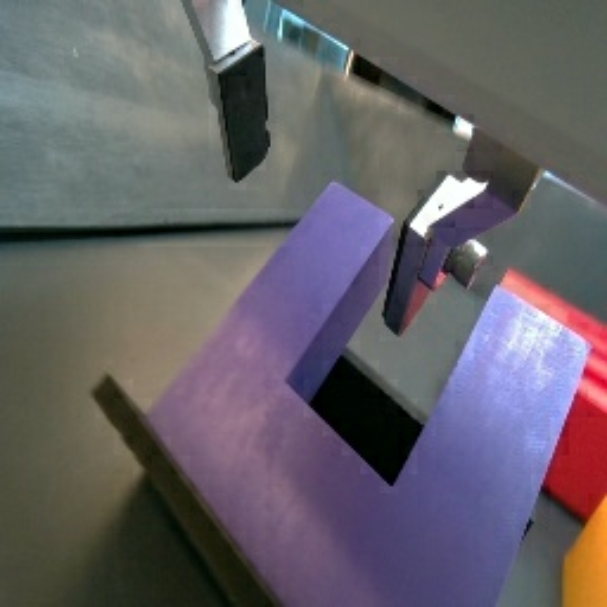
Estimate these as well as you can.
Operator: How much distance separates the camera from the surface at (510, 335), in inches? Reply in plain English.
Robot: The surface at (510, 335) appears at a camera distance of 4.5 in.
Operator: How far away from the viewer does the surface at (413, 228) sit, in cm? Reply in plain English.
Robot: Measured from the camera, the surface at (413, 228) is 10.5 cm away.
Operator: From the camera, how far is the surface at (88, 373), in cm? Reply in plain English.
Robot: The distance from the camera to the surface at (88, 373) is 16.7 cm.
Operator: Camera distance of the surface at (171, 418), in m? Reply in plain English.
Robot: The surface at (171, 418) appears at a camera distance of 0.116 m.
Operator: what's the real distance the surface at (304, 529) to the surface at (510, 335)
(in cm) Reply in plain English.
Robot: The 3D distance between the surface at (304, 529) and the surface at (510, 335) comes to 7.7 cm.
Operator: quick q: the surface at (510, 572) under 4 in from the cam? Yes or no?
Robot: No.
